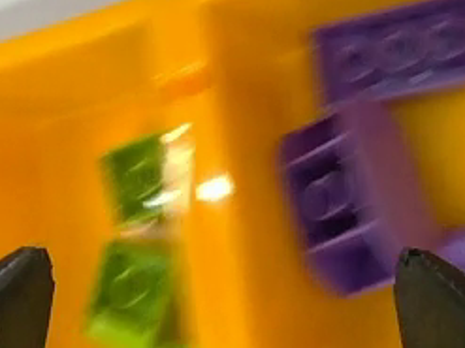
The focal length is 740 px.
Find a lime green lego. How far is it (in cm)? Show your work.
Position in the image: (132, 296)
Edge pixels: (95, 289), (172, 309)
Apparent size = √((172 - 95)² + (309 - 289)²) = 80 px
Real size ≈ 3.3 cm
Depth = focal length × real size / apparent size = 740 × 3.3 / 80 = 30.5 cm
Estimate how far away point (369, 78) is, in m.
0.263
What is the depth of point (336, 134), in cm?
25.0
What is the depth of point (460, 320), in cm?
10.7
